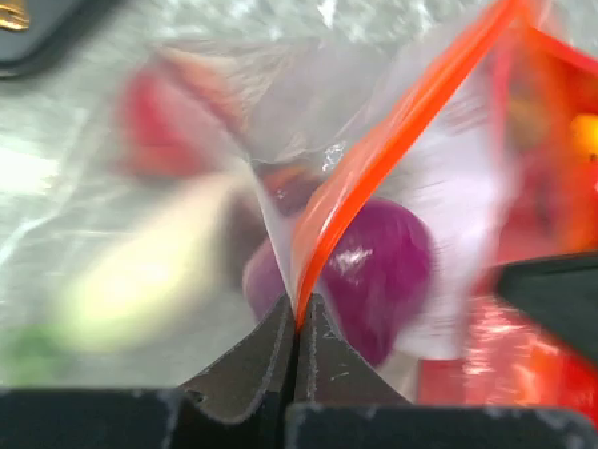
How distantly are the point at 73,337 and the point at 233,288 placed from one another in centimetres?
10.1

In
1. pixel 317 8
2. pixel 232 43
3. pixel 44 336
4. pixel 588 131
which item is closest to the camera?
pixel 44 336

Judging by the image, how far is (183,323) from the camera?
13.26 inches

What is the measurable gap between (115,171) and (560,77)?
1.128ft

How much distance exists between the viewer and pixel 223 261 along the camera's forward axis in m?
0.349

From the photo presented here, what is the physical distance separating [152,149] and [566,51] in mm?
311

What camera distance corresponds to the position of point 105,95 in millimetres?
323

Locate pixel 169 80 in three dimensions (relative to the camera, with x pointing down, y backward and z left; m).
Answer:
(-0.091, -0.338, 0.082)

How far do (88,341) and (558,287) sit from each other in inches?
10.27

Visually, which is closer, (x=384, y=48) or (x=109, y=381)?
(x=109, y=381)

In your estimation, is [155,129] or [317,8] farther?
[317,8]

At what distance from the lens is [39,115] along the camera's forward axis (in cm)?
30.9

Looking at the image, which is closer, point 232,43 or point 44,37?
point 44,37

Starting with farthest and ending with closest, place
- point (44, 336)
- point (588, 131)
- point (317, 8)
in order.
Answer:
point (588, 131), point (317, 8), point (44, 336)

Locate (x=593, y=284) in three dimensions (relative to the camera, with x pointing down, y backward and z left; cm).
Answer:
(2.0, -16.7, -9.8)

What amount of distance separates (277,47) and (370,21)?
8.4 centimetres

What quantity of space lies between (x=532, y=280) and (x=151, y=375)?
0.793 ft

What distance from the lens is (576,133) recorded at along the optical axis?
456 mm

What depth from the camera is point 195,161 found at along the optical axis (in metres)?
0.344

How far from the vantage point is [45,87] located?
0.310 m

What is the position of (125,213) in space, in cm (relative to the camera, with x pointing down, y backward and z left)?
(-0.6, -32.6, 10.6)

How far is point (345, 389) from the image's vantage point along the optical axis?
8.0cm

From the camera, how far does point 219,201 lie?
35.0 centimetres
